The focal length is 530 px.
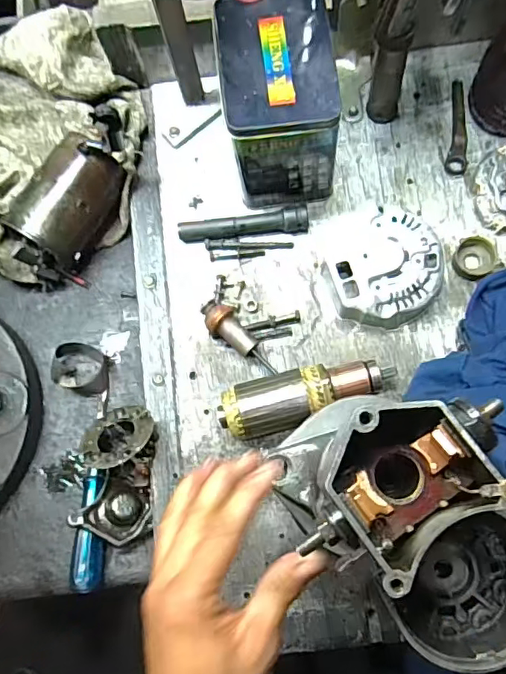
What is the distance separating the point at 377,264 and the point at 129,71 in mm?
334

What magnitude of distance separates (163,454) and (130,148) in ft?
1.025

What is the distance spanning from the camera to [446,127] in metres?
0.558

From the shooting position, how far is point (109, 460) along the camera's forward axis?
0.470 metres

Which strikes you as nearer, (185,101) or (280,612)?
(280,612)

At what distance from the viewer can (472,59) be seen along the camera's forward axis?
22.68 inches

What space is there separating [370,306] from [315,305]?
0.198ft

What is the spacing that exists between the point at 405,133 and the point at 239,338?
280 millimetres

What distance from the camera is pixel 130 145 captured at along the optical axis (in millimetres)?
569

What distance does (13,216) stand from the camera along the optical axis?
1.713 ft

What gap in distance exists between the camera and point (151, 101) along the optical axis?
59.9 cm

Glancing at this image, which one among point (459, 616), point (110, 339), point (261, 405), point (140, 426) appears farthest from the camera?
point (110, 339)

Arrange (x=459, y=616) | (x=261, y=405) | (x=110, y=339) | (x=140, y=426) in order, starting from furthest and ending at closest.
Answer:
(x=110, y=339) > (x=140, y=426) > (x=261, y=405) > (x=459, y=616)

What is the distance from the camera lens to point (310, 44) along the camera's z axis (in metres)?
0.448

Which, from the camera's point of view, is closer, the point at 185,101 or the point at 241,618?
the point at 241,618

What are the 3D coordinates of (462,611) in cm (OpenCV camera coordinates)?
(11.6, 15.3, 27.6)

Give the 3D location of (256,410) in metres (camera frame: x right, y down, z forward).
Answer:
(0.004, 0.065, 0.452)

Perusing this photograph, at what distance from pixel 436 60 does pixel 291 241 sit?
0.252 m

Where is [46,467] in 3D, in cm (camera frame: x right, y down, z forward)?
(-20.4, 13.1, 52.7)

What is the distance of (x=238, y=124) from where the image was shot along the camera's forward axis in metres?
0.436

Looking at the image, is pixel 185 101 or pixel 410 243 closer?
pixel 410 243

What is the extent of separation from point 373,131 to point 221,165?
162mm

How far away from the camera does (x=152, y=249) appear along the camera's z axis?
1.827 feet
